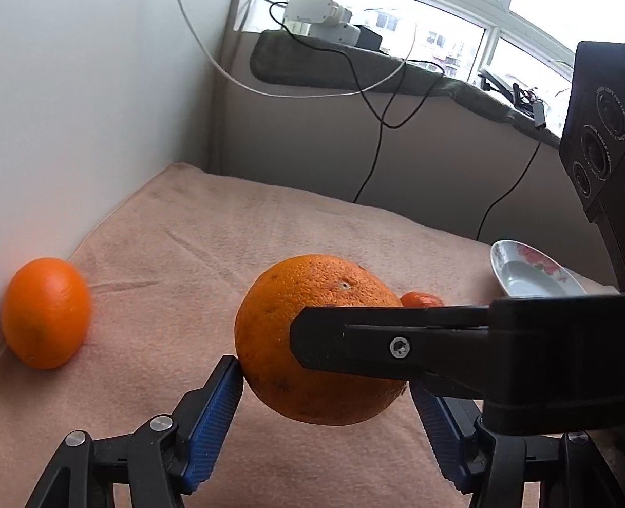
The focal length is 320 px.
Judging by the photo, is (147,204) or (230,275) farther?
(147,204)

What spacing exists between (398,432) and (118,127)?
0.333 m

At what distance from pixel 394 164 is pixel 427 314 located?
18.03 inches

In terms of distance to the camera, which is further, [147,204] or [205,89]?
[205,89]

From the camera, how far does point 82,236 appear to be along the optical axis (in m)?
0.225

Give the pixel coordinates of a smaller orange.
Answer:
(45, 313)

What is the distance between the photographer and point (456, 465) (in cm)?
6.0

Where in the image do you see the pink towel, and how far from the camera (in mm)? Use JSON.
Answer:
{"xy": [179, 265], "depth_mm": 241}

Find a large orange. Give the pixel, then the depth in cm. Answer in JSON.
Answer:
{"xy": [268, 343], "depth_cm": 10.1}

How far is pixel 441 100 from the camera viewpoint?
0.417 metres

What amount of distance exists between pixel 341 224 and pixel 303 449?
0.782ft

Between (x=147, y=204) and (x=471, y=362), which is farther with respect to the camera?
(x=147, y=204)

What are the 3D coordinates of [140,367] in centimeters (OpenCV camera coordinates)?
(-10.5, 6.7, 16.3)

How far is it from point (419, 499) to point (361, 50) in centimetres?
51.7

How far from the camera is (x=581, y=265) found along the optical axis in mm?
556

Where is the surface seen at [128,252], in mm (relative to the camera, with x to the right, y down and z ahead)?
(-157, -4, 237)

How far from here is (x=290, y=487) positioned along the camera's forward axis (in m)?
0.129

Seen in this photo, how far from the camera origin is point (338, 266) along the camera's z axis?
119 millimetres

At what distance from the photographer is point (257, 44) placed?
1.299 feet

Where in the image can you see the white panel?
[51, 106]

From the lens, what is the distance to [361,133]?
46.2cm

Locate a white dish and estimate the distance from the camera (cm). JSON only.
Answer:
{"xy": [528, 273], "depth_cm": 33.3}
